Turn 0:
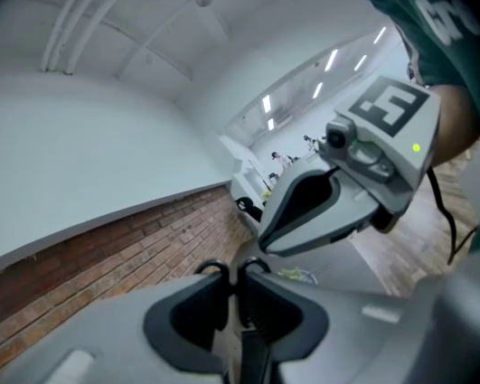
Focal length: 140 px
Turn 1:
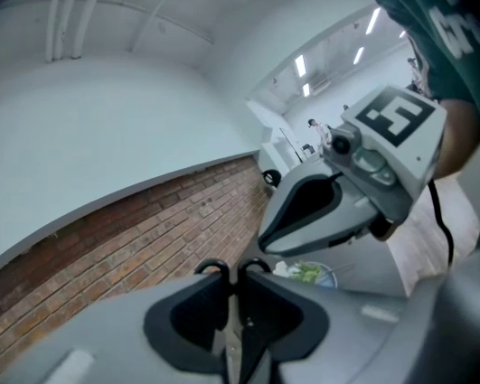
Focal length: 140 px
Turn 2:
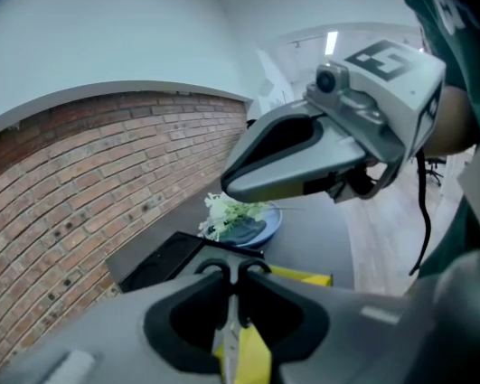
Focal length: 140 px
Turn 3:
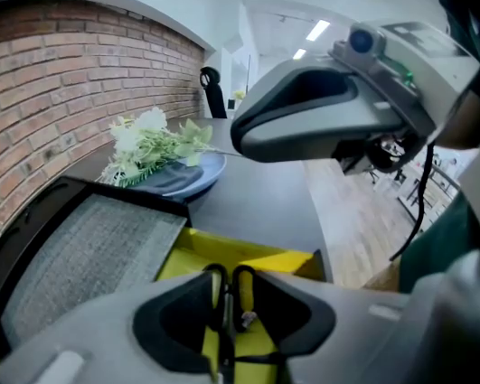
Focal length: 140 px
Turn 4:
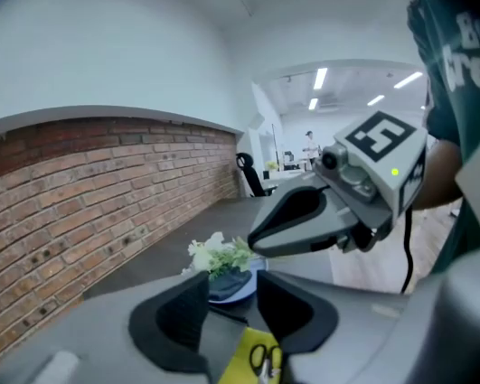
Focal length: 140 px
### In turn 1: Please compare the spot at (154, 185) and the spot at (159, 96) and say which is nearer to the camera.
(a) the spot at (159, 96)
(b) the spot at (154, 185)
b

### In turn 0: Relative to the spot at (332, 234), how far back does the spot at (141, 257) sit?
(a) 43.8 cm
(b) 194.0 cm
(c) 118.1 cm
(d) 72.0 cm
a

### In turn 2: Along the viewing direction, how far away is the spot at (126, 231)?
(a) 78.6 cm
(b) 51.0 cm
b

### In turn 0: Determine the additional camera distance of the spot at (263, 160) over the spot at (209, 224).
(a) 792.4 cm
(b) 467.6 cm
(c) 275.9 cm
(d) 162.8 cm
b

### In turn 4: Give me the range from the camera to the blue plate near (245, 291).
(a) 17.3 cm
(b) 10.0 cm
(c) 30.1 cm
c

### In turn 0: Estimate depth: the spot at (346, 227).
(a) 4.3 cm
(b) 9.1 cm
b

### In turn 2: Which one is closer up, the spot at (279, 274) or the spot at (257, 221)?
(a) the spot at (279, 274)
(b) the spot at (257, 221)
a

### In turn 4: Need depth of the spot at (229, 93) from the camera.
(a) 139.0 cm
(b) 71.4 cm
a

